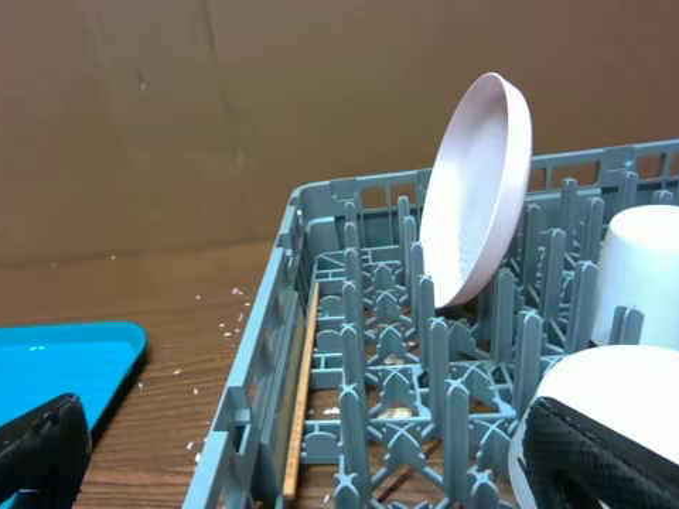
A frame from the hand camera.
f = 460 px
the spot at column 259, row 160 range from camera:
0.592 m
the wooden chopstick at pixel column 302, row 396 range from camera:
0.323 m
the spot at column 425, row 467 range from camera:
0.272 m
the spot at column 157, row 294 range from camera:
0.536 m
the spot at column 343, row 40 range from camera:
0.527 m
the spot at column 456, row 153 range from camera:
0.425 m
